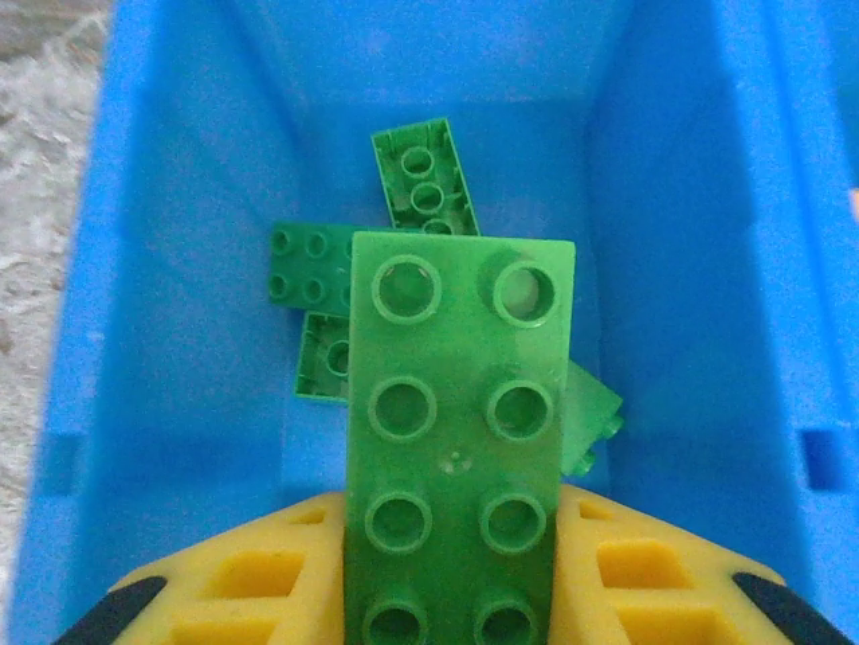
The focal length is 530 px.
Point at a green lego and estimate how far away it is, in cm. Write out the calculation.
Pixel: (461, 319)
Endpoints: (348, 437), (560, 447)
Apparent size = √((560 - 348)² + (447 - 437)²) = 212 px
Actual size ≈ 3.0 cm
Depth = focal length · actual size / apparent size = 530 · 3.0 / 212 = 7.5 cm
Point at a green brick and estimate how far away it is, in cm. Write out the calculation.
Pixel: (324, 359)
Endpoints: (320, 399), (331, 315)
Apparent size = √((331 - 320)² + (399 - 315)²) = 85 px
Actual size ≈ 3.1 cm
Depth = focal length · actual size / apparent size = 530 · 3.1 / 85 = 19.3 cm
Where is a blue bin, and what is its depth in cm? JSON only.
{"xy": [627, 128], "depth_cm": 17.8}
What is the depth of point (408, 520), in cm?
7.4
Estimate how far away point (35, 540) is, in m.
0.10
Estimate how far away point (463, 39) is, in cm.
21.2
